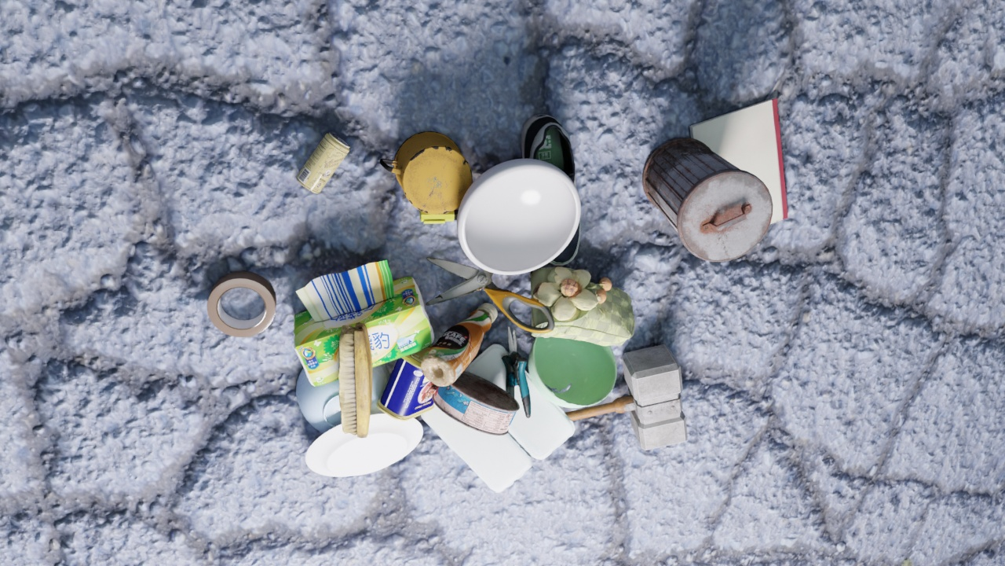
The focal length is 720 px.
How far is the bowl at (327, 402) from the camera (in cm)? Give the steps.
Edge pixels: (295, 390), (386, 383)
True size: about 14.2 cm
Size in the image = sqrt((386 - 295)^2 + (390 - 383)^2) = 91 px
Depth = focal length * true size / size in the image = 720 * 14.2 / 91 = 112.4 cm
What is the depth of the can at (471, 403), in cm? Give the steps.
Edge pixels: (438, 388), (510, 424)
True size: about 12.5 cm
Size in the image = sqrt((510 - 438)^2 + (424 - 388)^2) = 80 px
Depth = focal length * true size / size in the image = 720 * 12.5 / 80 = 112.5 cm
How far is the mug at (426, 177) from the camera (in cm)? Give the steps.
Edge pixels: (401, 144), (453, 217)
True size: about 12.5 cm
Size in the image = sqrt((453 - 401)^2 + (217 - 144)^2) = 90 px
Depth = focal length * true size / size in the image = 720 * 12.5 / 90 = 100.0 cm
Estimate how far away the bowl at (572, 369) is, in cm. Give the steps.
Edge pixels: (528, 370), (617, 370)
True size: about 14.5 cm
Size in the image = 617 - 528 = 89 px
Depth = focal length * true size / size in the image = 720 * 14.5 / 89 = 117.3 cm
